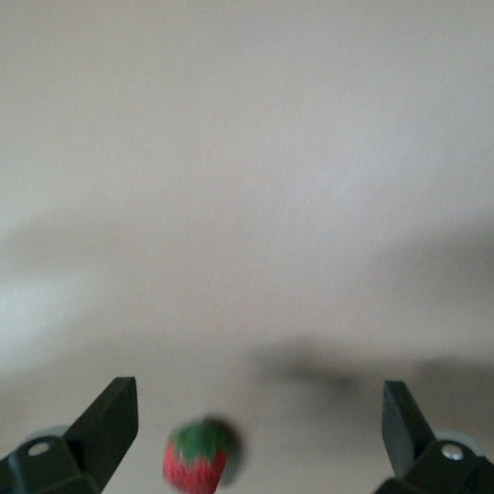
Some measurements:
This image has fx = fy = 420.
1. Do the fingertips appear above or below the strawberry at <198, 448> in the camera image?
Above.
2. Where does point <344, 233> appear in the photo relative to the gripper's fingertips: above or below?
Above.
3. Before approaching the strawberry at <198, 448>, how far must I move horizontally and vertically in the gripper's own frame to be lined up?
3.6 cm left, 5.3 cm down.
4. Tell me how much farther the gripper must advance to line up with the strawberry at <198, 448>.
4.2 cm.
